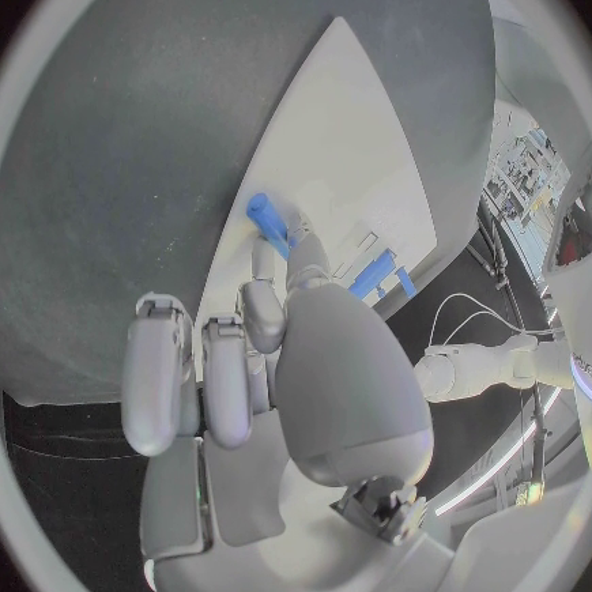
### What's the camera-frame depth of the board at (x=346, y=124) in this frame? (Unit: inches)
3.4

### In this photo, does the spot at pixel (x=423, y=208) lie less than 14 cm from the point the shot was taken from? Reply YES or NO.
NO.

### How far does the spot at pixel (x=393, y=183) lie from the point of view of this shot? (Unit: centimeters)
13.8

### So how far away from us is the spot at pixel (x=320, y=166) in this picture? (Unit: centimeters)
10.3

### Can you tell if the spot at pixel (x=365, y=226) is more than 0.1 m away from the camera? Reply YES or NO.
YES.

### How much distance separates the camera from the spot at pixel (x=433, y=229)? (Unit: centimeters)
25.1

